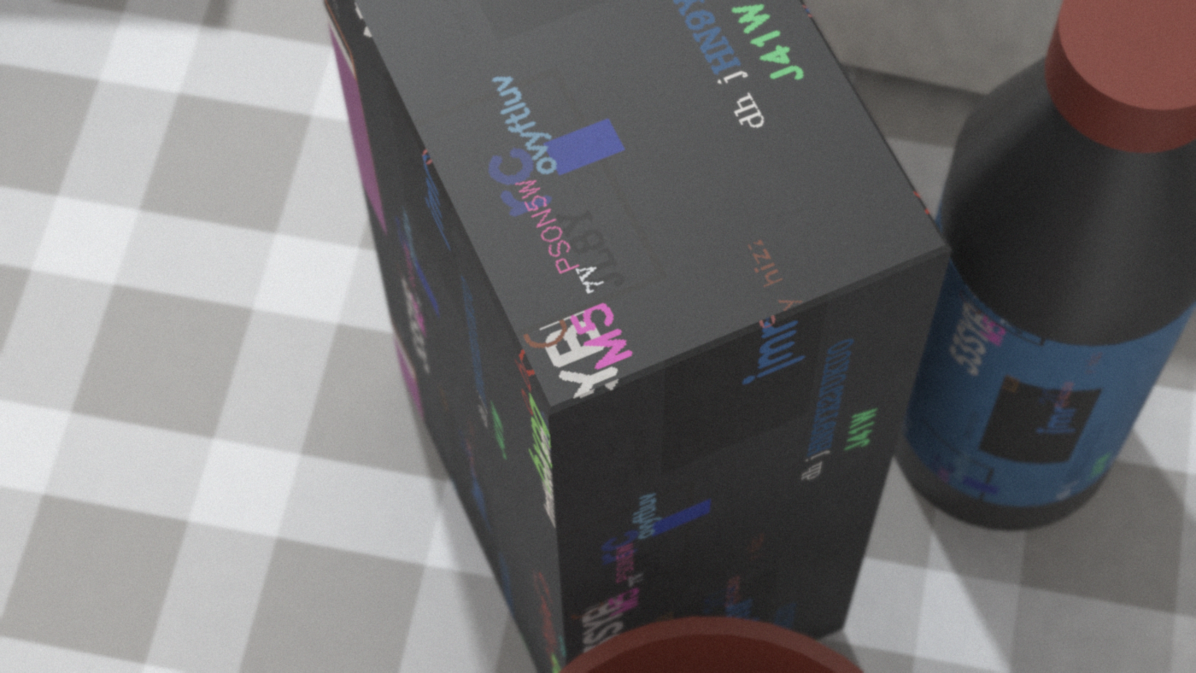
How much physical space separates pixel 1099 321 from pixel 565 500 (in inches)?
4.34

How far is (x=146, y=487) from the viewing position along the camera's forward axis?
1.577 ft

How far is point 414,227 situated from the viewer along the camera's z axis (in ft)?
1.194

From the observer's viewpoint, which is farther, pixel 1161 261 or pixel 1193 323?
pixel 1193 323

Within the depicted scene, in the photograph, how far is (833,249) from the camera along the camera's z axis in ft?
1.025

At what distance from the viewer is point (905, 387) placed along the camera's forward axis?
1.160ft

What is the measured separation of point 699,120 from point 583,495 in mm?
60

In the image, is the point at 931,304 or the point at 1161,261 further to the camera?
the point at 1161,261

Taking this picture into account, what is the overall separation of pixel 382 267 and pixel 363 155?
50 millimetres

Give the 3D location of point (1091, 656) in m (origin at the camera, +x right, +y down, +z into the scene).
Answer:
(0.105, 0.068, 0.461)

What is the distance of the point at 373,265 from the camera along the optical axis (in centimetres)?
50.5

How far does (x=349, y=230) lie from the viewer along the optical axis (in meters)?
0.509

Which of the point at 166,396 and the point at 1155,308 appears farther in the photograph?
the point at 166,396

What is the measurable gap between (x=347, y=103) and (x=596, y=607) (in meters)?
0.100

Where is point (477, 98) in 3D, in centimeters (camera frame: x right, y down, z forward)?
(-1.8, -3.6, 32.4)

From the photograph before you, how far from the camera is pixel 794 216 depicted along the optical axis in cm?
31.5

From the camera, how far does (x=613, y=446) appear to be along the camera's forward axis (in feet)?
1.055
